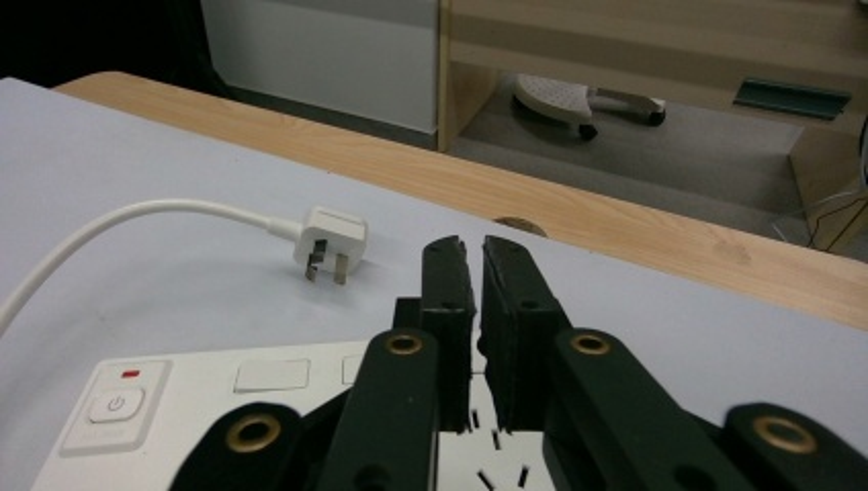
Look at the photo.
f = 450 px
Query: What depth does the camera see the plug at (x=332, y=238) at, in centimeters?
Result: 24.3
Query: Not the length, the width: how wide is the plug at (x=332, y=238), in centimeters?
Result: 3.3
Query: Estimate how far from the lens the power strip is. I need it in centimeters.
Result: 17.6
